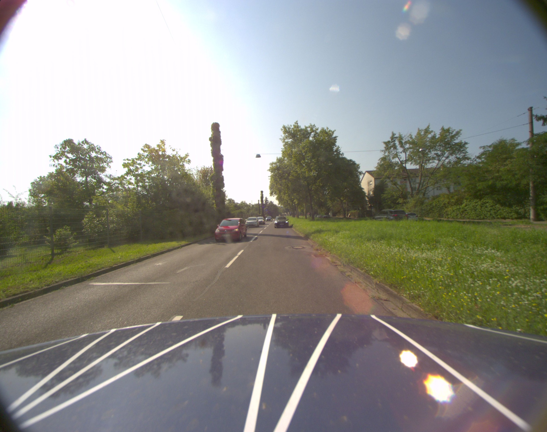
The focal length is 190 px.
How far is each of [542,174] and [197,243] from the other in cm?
2986

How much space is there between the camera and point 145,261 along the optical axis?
7.50m

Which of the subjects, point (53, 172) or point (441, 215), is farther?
point (441, 215)

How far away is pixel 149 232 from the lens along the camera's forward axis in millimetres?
13316

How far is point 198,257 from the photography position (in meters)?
8.18

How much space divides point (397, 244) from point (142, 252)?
10.6 metres

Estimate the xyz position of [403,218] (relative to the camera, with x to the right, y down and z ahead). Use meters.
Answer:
(12.92, 0.04, 19.29)

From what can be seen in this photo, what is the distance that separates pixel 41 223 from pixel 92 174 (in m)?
9.03

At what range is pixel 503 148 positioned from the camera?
850 inches

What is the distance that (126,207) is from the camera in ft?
44.0

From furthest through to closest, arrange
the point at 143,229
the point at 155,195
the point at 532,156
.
the point at 532,156
the point at 155,195
the point at 143,229

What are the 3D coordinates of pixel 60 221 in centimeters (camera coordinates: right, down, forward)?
(-1487, 24, 1334)

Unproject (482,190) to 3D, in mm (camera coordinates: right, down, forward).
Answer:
(23144, -3039, 21356)

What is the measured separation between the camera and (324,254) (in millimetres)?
7504

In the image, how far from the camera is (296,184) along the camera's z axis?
27.5 m

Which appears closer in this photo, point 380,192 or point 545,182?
point 545,182

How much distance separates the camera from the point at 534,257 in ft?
14.8

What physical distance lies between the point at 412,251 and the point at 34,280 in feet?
34.7

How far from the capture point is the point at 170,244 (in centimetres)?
1153

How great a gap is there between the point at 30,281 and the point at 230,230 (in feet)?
26.6

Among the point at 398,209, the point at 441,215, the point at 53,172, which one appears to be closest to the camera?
the point at 53,172

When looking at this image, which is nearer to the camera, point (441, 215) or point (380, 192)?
point (441, 215)

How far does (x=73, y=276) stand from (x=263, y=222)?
30906 millimetres
